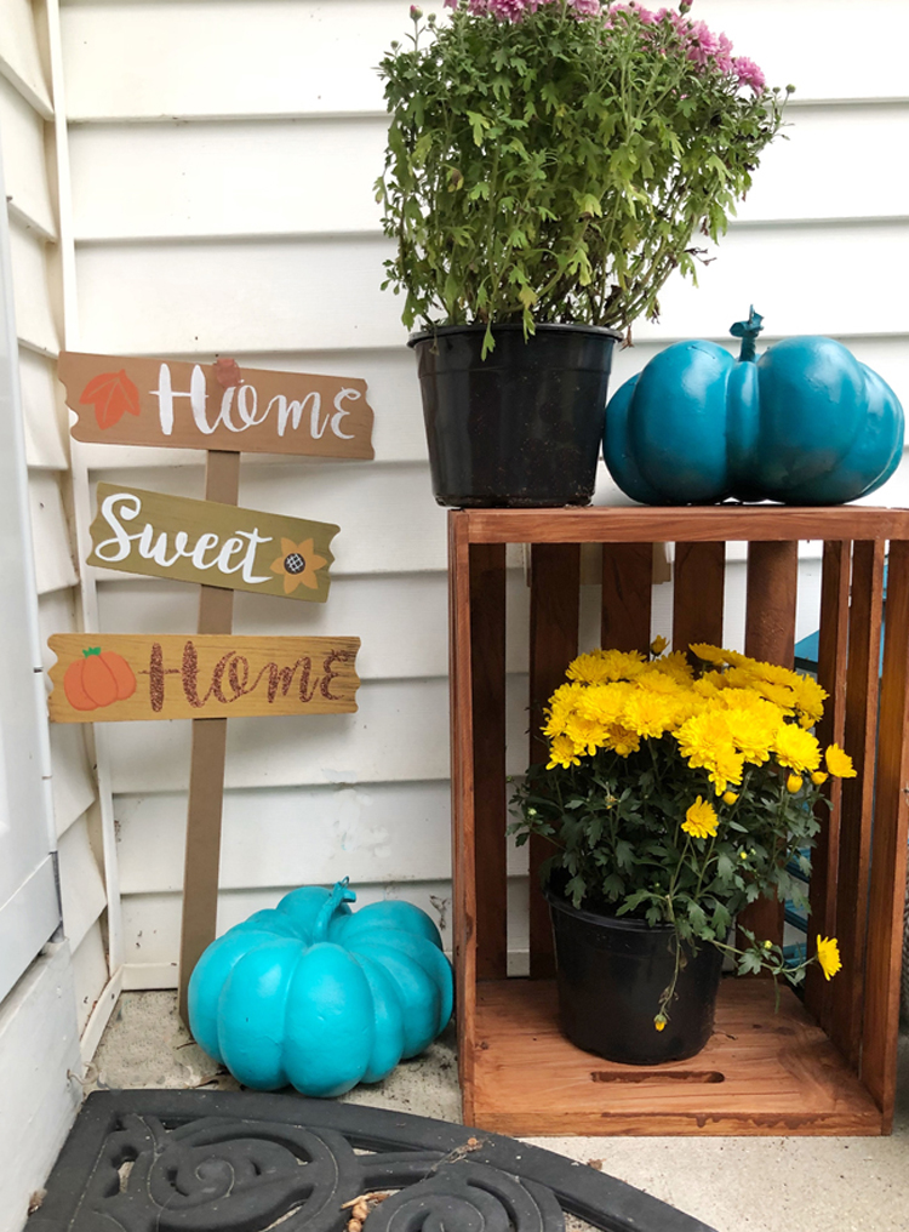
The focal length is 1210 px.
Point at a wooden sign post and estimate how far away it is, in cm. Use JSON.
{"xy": [213, 564], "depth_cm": 108.0}
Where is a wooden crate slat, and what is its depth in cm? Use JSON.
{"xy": [463, 799], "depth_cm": 93.0}
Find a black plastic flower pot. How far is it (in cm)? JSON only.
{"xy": [514, 411], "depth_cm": 91.3}
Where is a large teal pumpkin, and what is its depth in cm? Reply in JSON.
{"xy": [754, 426], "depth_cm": 92.1}
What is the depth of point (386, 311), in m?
1.123
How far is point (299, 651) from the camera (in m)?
1.095
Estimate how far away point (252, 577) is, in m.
1.090
